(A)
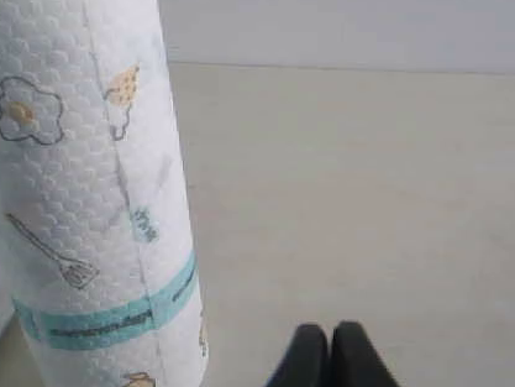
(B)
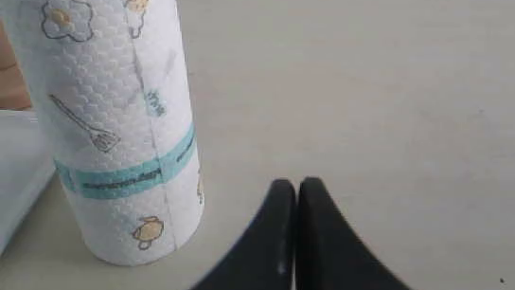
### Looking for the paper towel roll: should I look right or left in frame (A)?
left

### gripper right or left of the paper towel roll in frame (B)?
right

